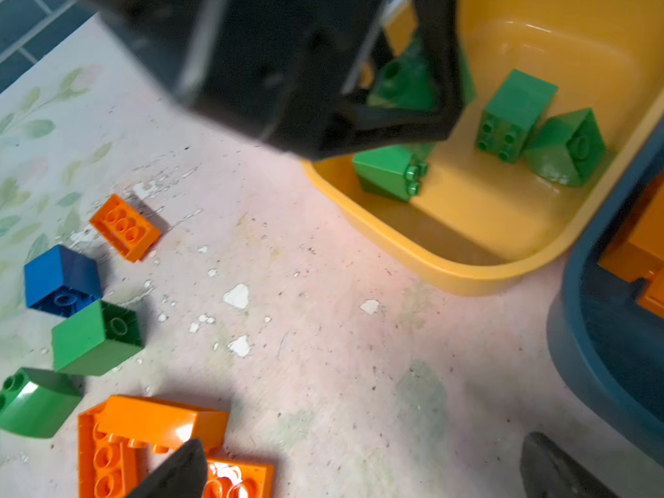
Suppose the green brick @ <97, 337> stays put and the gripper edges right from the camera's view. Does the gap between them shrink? no
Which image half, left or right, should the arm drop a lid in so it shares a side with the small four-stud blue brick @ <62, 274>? left
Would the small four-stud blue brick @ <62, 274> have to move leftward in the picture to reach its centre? no
